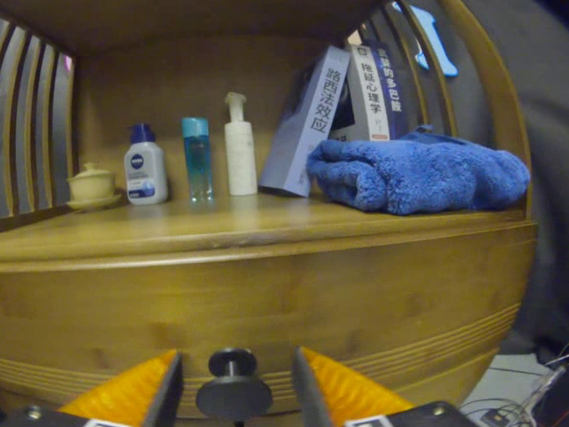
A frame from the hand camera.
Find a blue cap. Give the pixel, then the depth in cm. (x=142, y=134), 38.0 cm
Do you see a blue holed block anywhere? No.
